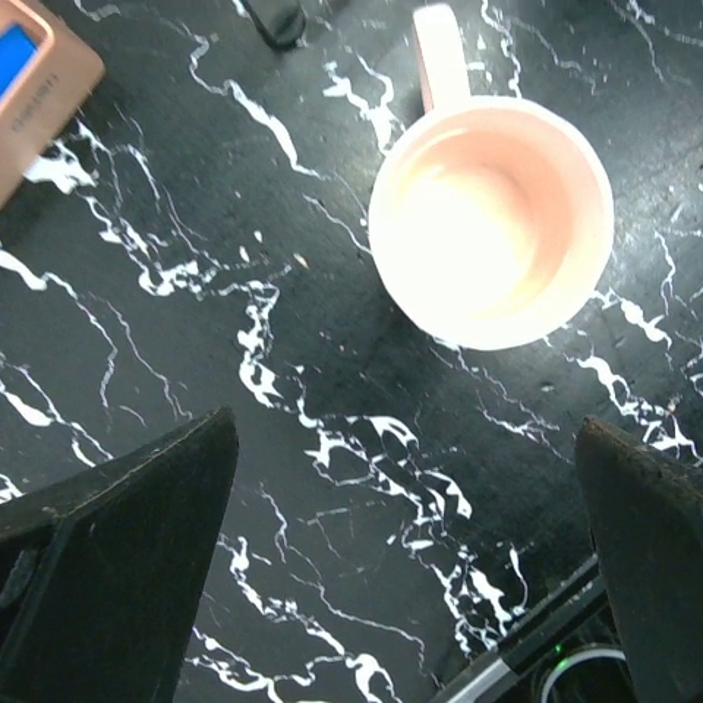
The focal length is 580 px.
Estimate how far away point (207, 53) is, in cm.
27.2
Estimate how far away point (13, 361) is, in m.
0.299
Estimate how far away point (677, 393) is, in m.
0.308
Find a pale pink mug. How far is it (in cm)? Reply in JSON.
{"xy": [489, 211], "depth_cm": 28.4}
